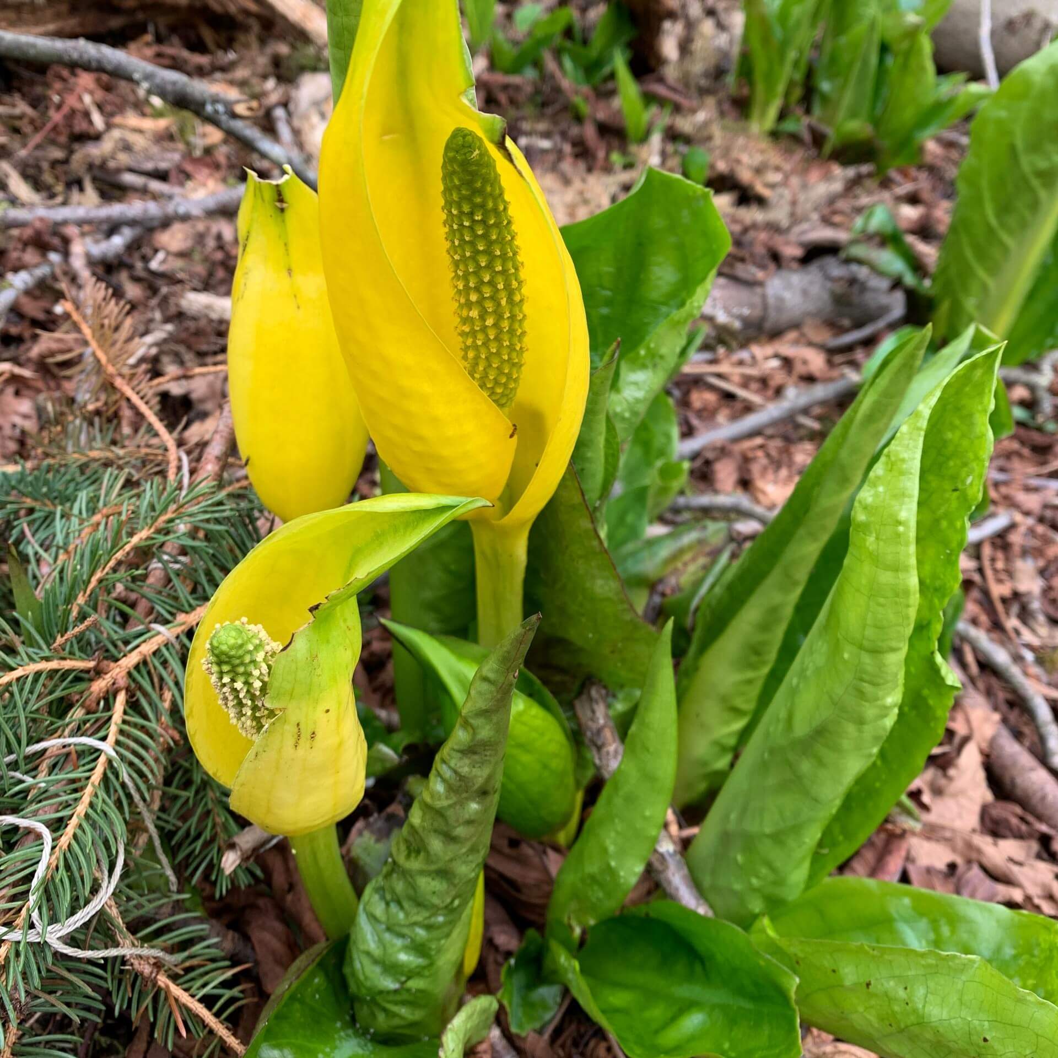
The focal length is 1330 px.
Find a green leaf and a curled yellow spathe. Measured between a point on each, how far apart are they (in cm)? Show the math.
Green leaf: at (831, 684), depth ~ 48.2 cm
Curled yellow spathe: at (288, 359), depth ~ 47.5 cm
Offset across the image ~ 22.7 cm
Depth offset = 48.2 - 47.5 = 0.7 cm
Straight-line distance = sqrt(offset across the image**2 + depth offset**2) = sqrt(22.7**2 + 0.7**2) = 22.7 cm
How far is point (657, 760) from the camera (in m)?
0.528
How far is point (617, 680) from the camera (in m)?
0.614
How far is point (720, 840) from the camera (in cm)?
56.8
